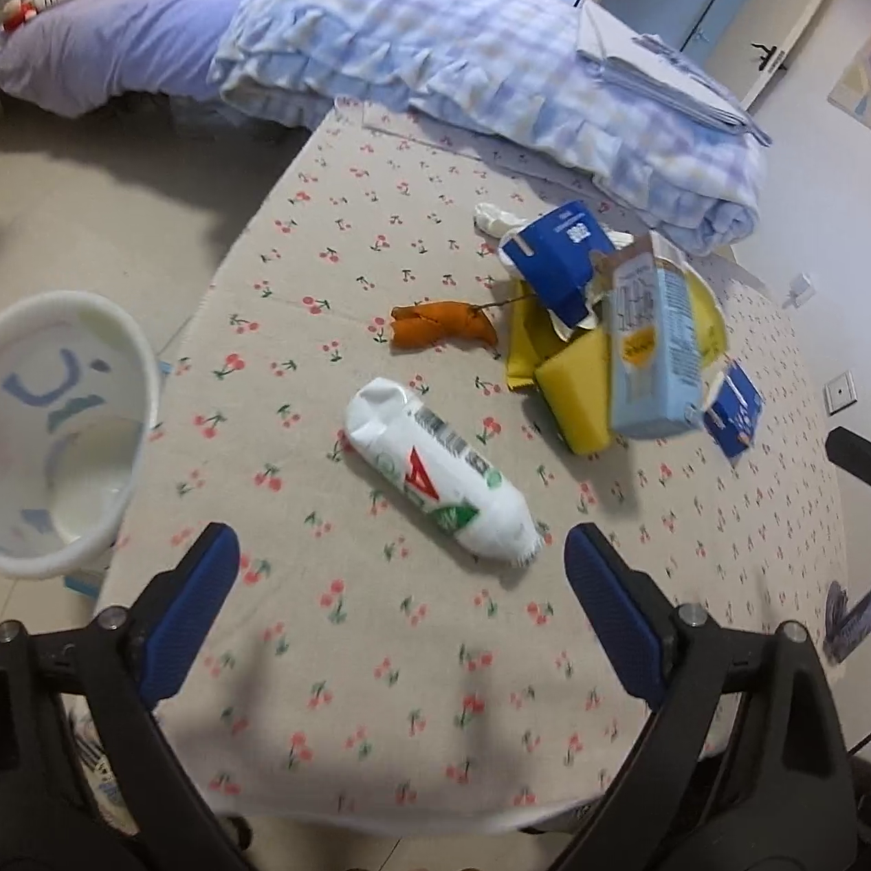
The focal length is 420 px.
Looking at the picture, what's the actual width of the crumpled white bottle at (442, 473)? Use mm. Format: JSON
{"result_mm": 37}
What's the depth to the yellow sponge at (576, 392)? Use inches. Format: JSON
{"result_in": 8.8}
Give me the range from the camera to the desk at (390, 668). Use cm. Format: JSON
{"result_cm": 17.3}
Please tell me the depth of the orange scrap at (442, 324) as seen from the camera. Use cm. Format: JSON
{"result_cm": 25.2}
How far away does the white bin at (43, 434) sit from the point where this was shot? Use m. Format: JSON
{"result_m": 0.285}
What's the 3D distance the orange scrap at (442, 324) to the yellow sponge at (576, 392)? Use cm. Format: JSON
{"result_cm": 8.9}
